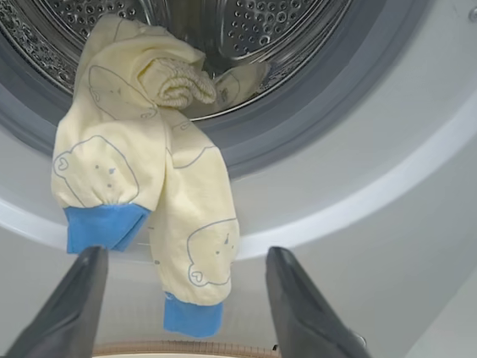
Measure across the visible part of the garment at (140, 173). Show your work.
Actual size ≈ 13.8 cm
Edges: (53, 158), (230, 190)
Apparent size = √((230 − 53)² + (190 − 158)²) = 180 px
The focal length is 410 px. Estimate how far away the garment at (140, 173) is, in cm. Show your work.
Depth = focal length × actual size ÷ apparent size = 410 × 13.8 ÷ 180 = 31.4 cm
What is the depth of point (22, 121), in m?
0.31
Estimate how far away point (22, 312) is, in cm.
45.1
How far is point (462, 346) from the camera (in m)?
0.58
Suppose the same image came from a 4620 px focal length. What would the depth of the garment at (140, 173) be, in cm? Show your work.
Depth = focal length × actual size ÷ apparent size = 4620 × 13.8 ÷ 180 = 354.2 cm
